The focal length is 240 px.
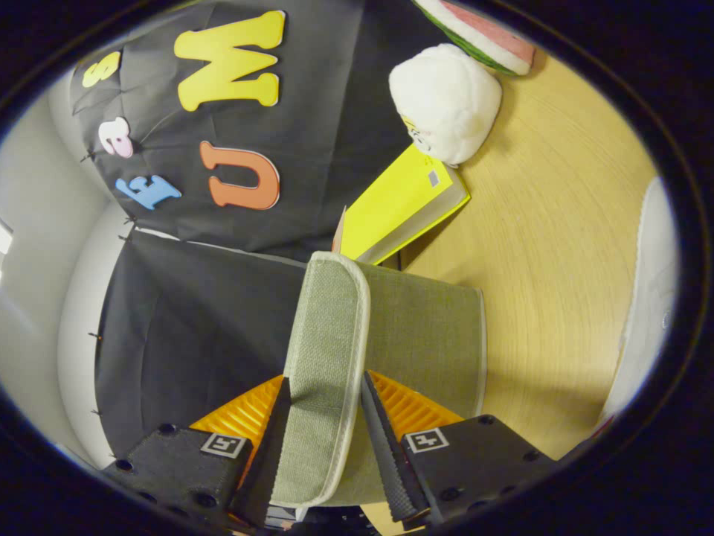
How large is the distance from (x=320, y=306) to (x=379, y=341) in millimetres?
49

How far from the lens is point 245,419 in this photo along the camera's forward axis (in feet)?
0.241

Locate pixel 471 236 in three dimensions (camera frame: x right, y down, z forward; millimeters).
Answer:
(134, -42, 256)

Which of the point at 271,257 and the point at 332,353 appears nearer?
the point at 332,353

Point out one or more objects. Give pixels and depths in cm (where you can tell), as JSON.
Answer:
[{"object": "watermelon-slice toy", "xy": [485, 33]}, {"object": "white plush toy", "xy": [445, 100]}, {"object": "grey-green fabric box", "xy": [429, 327], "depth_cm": 16.9}, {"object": "yellow book", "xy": [399, 205], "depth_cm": 32.8}]

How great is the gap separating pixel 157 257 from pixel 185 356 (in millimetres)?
597

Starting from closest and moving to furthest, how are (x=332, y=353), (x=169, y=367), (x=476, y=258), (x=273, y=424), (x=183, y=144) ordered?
(x=273, y=424)
(x=332, y=353)
(x=476, y=258)
(x=183, y=144)
(x=169, y=367)

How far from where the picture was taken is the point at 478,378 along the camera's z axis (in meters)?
0.161

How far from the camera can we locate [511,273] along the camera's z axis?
0.596ft

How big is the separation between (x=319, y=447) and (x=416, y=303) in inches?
5.30

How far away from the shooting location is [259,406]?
3.38 inches

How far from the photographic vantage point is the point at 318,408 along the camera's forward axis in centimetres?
12.0

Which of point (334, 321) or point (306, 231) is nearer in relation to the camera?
point (334, 321)

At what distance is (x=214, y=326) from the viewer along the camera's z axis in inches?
35.24

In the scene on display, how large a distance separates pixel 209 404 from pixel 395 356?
113.3 centimetres

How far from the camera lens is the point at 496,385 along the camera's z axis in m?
0.148

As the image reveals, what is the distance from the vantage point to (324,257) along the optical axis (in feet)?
0.590

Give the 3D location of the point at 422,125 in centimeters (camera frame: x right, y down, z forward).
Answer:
(8.0, -18.1, 21.5)
